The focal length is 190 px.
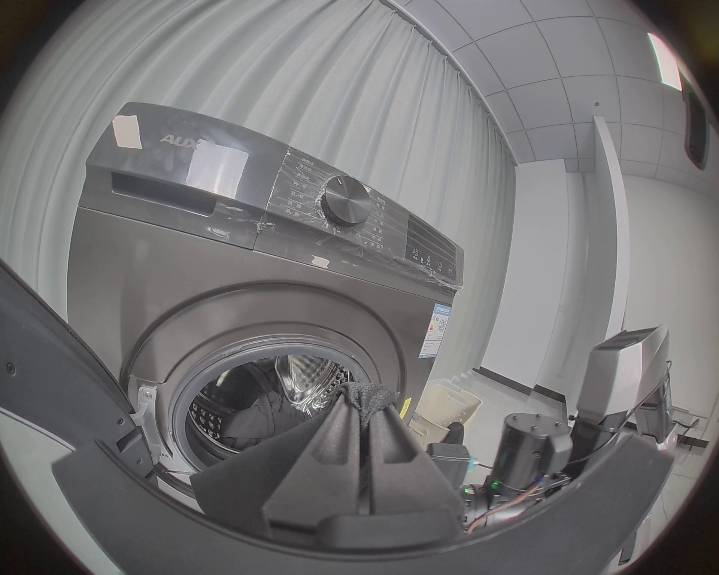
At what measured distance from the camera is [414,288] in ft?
1.016

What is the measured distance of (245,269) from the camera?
0.179 m

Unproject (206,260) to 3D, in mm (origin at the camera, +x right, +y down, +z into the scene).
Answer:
(-148, -25, 157)

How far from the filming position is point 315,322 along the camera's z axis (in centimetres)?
24.5

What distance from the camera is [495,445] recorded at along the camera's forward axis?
796 mm

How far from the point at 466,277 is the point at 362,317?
145.5cm

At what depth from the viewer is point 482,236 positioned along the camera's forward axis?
4.998 ft

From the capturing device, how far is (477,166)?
1.383m

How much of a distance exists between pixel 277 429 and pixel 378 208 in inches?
21.76

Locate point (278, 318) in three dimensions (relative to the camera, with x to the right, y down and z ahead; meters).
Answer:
(-0.096, 0.037, 0.218)

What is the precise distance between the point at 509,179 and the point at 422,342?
2818 millimetres

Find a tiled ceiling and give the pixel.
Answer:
(569,75)

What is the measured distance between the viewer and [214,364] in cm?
17.8

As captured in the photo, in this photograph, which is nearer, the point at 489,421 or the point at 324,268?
the point at 324,268

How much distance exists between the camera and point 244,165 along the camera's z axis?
0.155m

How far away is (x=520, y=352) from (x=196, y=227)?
262.1cm

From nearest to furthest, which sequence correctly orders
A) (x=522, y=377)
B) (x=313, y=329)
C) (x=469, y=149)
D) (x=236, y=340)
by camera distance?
1. (x=236, y=340)
2. (x=313, y=329)
3. (x=469, y=149)
4. (x=522, y=377)

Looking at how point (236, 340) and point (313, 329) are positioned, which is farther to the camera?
point (313, 329)
